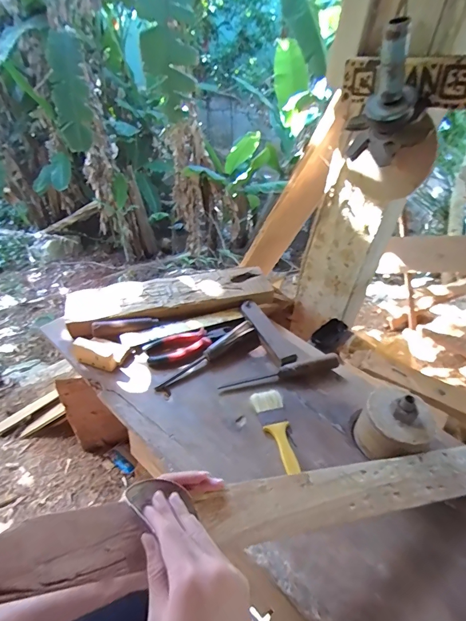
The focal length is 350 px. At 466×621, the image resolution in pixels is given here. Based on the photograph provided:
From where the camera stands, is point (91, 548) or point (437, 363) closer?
point (91, 548)

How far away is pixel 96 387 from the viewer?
2.111 feet

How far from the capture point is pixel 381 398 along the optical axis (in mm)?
551

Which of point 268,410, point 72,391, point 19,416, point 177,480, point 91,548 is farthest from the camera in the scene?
point 19,416

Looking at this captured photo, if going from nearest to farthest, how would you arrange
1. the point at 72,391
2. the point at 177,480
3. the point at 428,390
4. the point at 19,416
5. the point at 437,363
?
the point at 177,480 → the point at 428,390 → the point at 72,391 → the point at 19,416 → the point at 437,363

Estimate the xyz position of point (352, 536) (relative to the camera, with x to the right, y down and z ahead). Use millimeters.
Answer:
(159, 301, 461)

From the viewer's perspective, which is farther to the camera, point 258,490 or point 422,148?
point 422,148

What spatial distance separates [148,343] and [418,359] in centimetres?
176.5

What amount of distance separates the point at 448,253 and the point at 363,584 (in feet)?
6.272

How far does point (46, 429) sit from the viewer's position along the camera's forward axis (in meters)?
1.497

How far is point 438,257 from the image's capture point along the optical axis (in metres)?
1.828

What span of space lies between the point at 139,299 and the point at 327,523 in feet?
1.831

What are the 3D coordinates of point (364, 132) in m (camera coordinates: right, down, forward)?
(0.231, -0.314, 0.611)

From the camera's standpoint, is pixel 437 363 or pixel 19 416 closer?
pixel 19 416

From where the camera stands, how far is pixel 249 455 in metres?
0.546

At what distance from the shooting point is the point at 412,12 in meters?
0.530

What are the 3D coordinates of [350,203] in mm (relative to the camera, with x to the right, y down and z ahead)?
(259, -238, 769)

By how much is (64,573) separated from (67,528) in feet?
0.118

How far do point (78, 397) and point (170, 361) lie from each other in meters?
0.613

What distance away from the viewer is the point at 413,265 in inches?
75.90

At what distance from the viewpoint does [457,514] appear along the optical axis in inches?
18.71

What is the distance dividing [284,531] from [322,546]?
0.104 meters

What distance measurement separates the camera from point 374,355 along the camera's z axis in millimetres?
808
